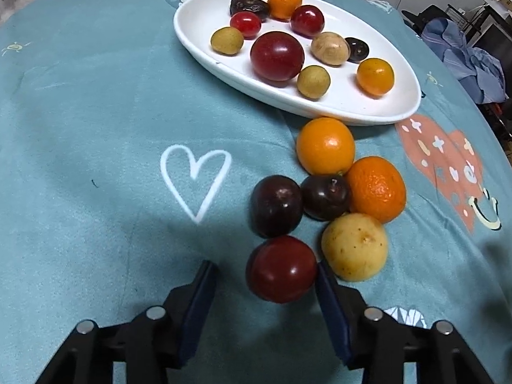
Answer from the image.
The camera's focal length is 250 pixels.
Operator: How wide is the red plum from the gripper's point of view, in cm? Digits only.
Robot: 3.3
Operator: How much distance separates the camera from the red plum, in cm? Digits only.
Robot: 10.9
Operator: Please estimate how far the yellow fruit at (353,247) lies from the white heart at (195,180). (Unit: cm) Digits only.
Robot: 9.4
